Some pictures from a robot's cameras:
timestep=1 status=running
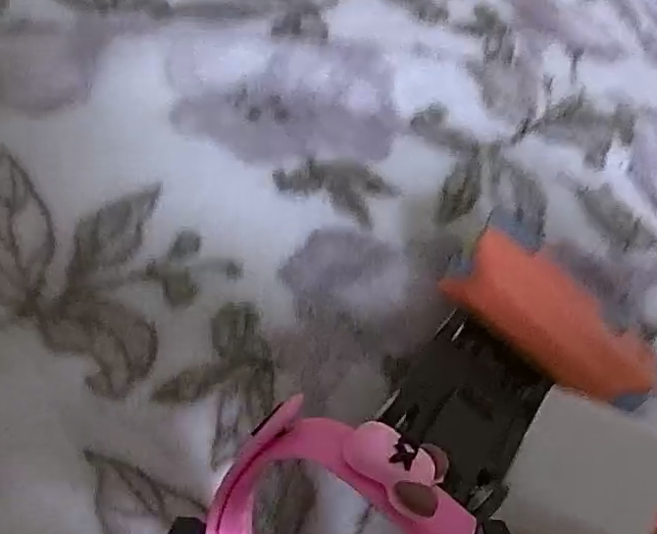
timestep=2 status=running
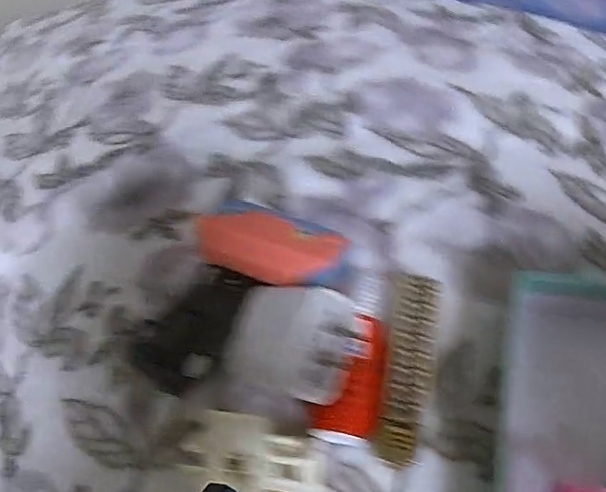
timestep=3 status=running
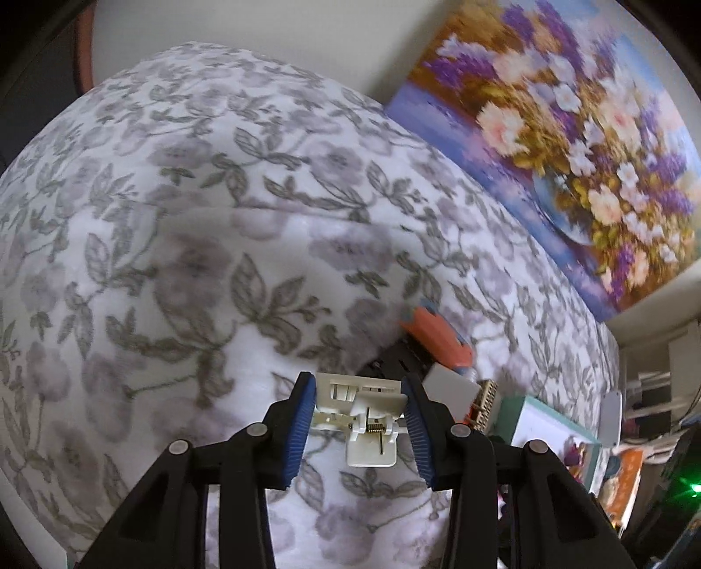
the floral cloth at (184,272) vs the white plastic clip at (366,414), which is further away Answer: That's the floral cloth.
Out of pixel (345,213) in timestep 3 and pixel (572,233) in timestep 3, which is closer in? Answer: Pixel (345,213) in timestep 3, it seems.
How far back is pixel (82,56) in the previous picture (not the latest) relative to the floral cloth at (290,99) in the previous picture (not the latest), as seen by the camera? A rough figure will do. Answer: Something like 0.11 m.
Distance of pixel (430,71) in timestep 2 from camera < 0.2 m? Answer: no
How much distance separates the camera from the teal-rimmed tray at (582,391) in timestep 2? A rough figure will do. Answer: The depth is 0.18 m.
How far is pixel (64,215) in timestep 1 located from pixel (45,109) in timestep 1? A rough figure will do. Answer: 0.04 m
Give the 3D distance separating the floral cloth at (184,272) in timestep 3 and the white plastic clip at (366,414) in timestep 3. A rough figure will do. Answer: That's roughly 0.16 m.
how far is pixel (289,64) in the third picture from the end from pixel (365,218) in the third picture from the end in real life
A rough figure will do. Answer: approx 0.06 m
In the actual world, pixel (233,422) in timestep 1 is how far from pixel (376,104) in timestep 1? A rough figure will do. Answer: It comes to 0.12 m.
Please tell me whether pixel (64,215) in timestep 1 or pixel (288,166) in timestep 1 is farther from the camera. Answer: Pixel (288,166) in timestep 1 is further away.
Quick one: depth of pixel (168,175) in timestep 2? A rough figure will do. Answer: 0.28 m from the camera.
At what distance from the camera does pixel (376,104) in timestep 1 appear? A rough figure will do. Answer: Roughly 0.21 m.
